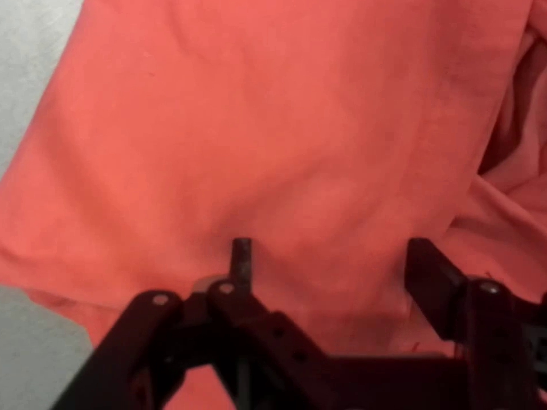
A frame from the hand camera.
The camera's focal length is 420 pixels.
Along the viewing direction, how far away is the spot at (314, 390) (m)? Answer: Roughly 0.075 meters.
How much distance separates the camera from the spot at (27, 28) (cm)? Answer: Roughly 18.2 centimeters.
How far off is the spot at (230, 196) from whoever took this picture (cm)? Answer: Roughly 16.1 centimeters.
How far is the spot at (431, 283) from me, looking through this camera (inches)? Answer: Roughly 5.7 inches.
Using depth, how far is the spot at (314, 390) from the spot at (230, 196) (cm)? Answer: Roughly 9.6 centimeters.
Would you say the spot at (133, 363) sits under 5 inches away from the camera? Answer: Yes.
